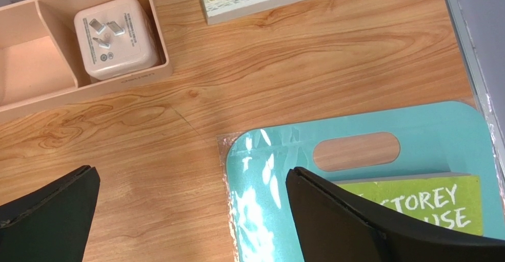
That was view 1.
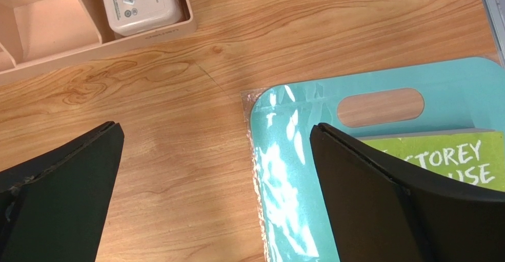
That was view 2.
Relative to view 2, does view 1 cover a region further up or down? Up
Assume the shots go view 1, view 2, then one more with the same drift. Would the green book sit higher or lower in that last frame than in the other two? Higher
